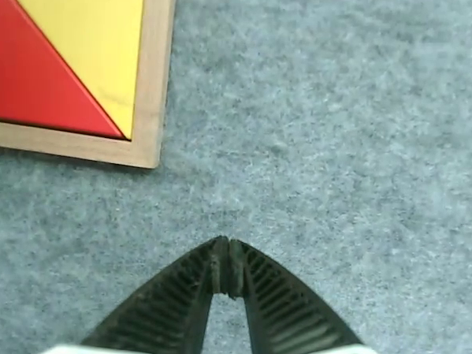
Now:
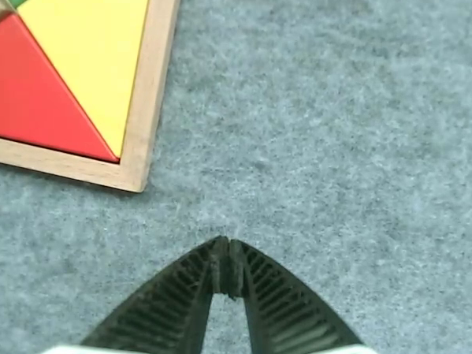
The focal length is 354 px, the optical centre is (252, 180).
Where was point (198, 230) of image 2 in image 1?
[211, 213]
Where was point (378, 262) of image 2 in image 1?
[391, 251]
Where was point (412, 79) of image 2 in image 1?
[436, 65]
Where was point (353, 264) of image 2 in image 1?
[366, 252]
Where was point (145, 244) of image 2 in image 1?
[157, 226]
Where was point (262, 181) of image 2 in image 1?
[277, 166]
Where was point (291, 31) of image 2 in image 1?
[314, 11]
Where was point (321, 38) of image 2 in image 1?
[345, 19]
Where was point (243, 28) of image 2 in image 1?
[264, 7]
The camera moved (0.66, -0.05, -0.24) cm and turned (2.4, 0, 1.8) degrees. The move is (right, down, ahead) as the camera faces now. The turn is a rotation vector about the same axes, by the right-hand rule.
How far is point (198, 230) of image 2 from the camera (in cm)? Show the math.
Match in image 1: (211, 213)
Lens distortion: small
Without the rotation = (211, 213) rotated by (-2.4, 0, -1.8) degrees = (212, 229)
Disparity in x = 212 − 198 = 14 px
Pixels from centre = 212 − 252 = -40 px
Depth = (focal length × move right − pixels from centre × move ahead) / disparity = (354 × 0.66 − (-40) × (-0.24)) / 14 = (233.64 − 9.6) / 14 = 224.04 / 14 = 16.0 cm
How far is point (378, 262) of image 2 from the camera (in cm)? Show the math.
Match in image 1: (391, 251)
Lens distortion: small
Without the rotation = (391, 251) rotated by (-2.4, 0, -1.8) degrees = (395, 262)
Disparity in x = 395 − 378 = 17 px
Pixels from centre = 395 − 252 = 143 px
Depth = (focal length × move right − pixels from centre × move ahead) / disparity = (354 × 0.66 − 143 × (-0.24)) / 17 = (233.64 − (-34.32)) / 17 = 267.96 / 17 = 15.8 cm
